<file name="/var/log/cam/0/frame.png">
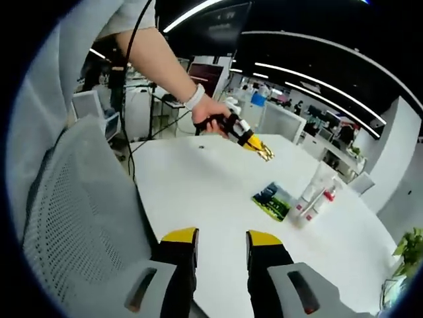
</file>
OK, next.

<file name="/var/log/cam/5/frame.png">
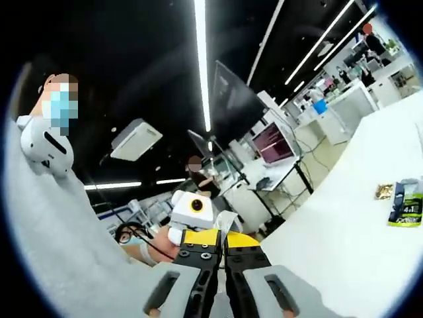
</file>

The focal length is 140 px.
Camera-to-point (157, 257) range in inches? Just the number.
9.3
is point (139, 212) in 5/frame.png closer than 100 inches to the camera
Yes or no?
no
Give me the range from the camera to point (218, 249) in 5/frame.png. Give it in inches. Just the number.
3.0
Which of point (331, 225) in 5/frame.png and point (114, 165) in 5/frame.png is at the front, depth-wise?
point (331, 225) in 5/frame.png
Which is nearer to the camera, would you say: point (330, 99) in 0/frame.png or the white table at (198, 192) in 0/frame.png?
white table at (198, 192) in 0/frame.png
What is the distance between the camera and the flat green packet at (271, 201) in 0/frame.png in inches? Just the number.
15.8
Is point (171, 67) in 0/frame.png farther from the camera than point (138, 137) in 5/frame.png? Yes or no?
no
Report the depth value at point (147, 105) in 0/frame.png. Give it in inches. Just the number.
56.8
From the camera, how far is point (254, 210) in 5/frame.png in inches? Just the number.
69.7
